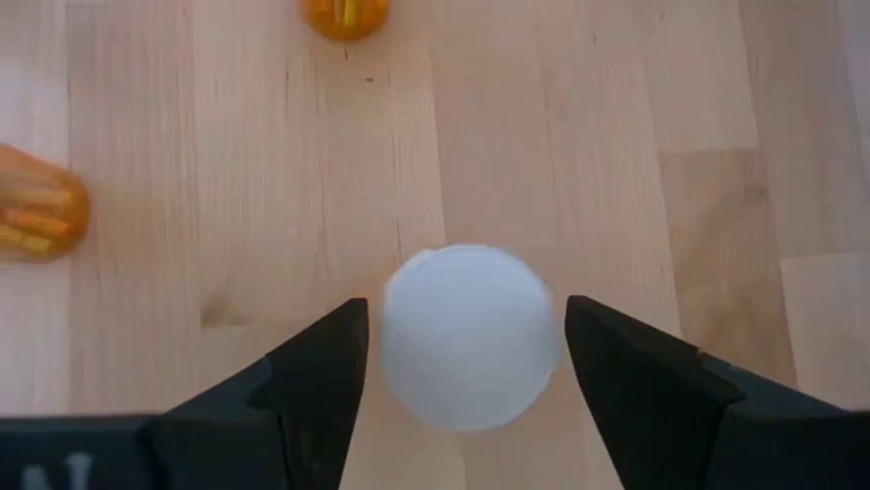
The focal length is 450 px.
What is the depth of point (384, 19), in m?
0.180
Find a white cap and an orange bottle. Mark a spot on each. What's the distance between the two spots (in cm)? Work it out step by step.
White cap: pixel (469, 339), depth ≈ 10.9 cm
Orange bottle: pixel (44, 195), depth ≈ 15.1 cm
Offset across the image ≈ 14.8 cm
Depth offset = 15.1 − 10.9 = 4.2 cm
Straight-line distance = √(offset across the image² + depth offset²) = √(14.8² + 4.2²) = 15.4 cm
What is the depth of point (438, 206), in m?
0.177
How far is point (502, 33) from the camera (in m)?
0.186
